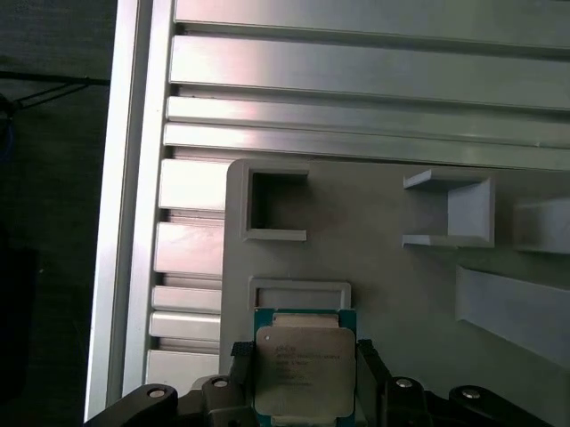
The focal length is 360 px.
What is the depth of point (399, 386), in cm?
11.1
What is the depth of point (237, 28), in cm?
22.5
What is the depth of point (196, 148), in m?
0.22
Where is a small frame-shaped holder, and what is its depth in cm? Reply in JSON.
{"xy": [456, 200], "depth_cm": 20.3}
